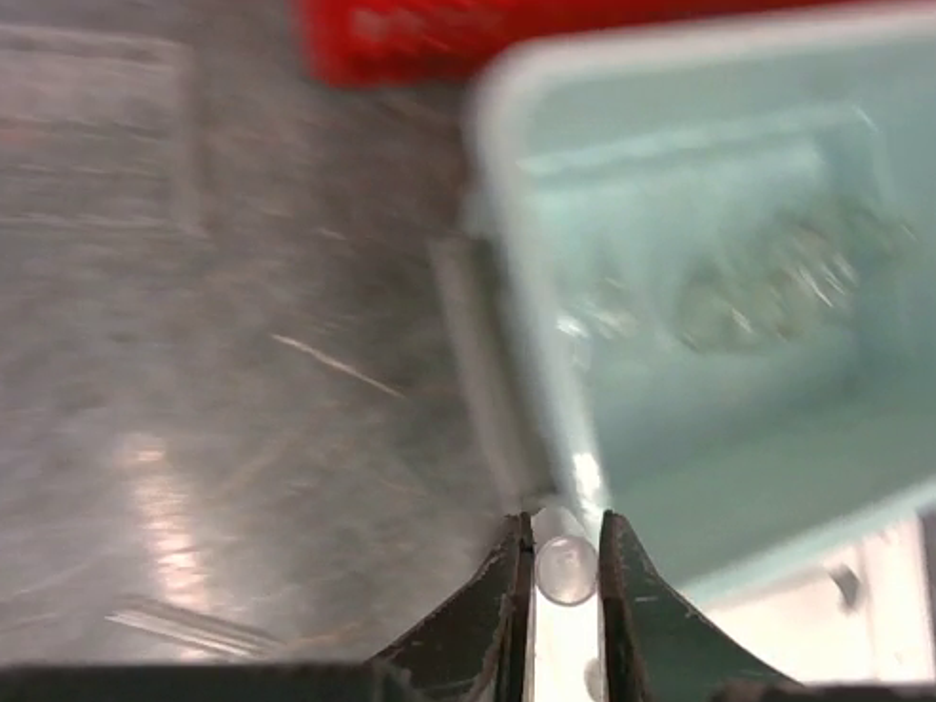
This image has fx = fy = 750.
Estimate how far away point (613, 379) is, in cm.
42.7
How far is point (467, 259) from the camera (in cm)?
26.7
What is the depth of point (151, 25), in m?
0.333
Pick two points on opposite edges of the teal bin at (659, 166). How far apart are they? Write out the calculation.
True span ~ 21.4 cm
Opposite edges: (757, 17), (831, 547)
Span in the image = sqrt((831 - 757)**2 + (547 - 17)**2) = 535 px
